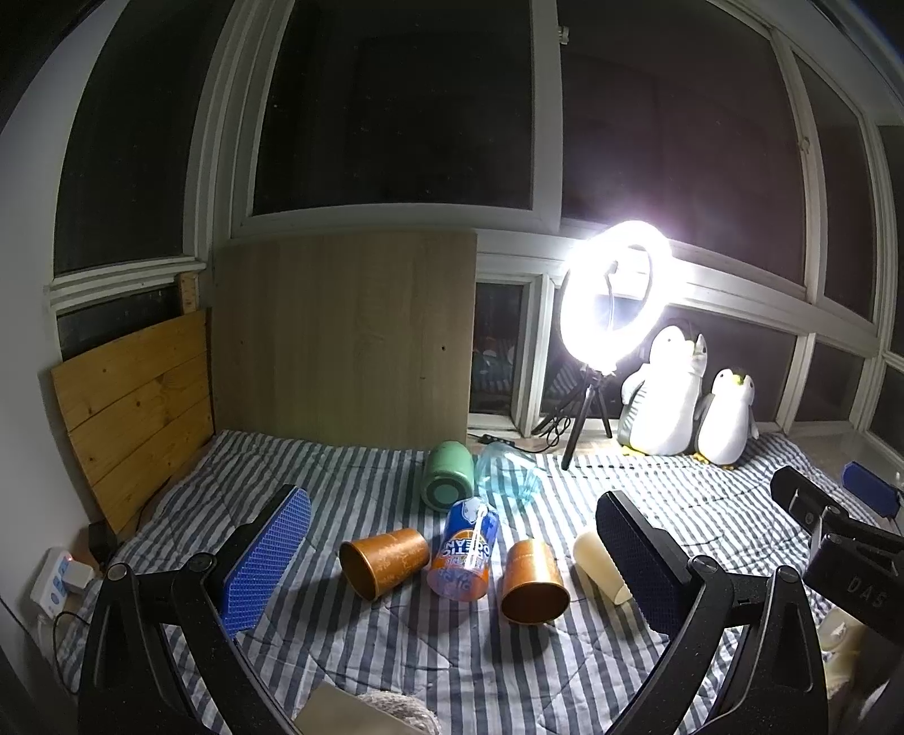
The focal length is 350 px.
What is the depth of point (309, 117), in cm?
53.7
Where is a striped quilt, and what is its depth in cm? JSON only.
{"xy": [452, 668], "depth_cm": 25.7}
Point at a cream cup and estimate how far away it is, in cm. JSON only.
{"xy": [600, 566], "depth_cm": 33.6}
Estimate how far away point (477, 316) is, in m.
0.72
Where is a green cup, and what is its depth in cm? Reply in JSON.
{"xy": [450, 475], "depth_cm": 47.3}
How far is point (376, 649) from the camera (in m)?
0.27
